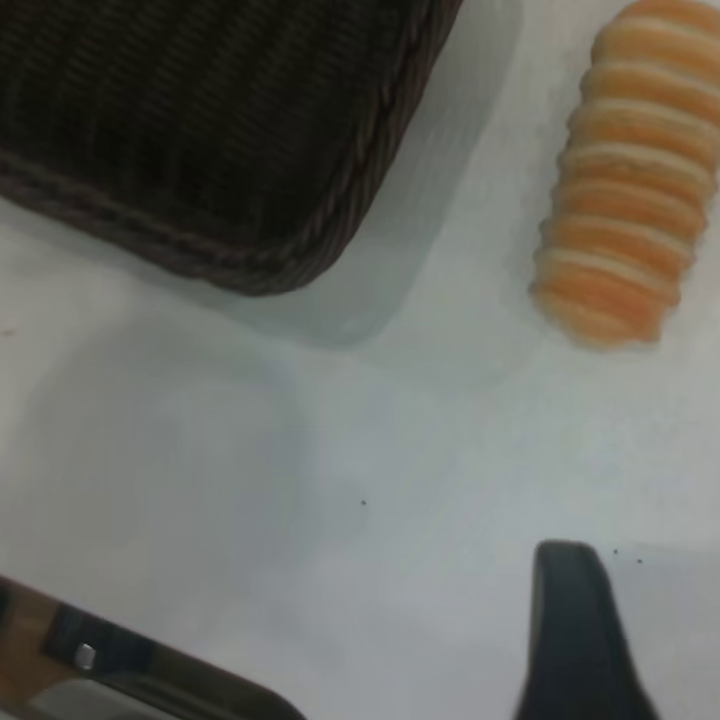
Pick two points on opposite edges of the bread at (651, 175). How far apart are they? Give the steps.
Real size ~ 6.4 cm
Edge pixels: (562, 151), (716, 193)
Apparent size = sqrt((716 - 562)**2 + (193 - 151)**2) = 160 px
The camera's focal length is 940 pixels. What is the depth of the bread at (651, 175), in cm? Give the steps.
Depth = focal length * real size / apparent size = 940 * 6.4 / 160 = 37.6 cm
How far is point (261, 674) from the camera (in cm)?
40.0
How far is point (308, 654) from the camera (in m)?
0.40
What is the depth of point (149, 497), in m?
0.43
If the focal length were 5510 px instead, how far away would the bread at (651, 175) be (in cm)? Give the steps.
Depth = focal length * real size / apparent size = 5510 * 6.4 / 160 = 220.4 cm
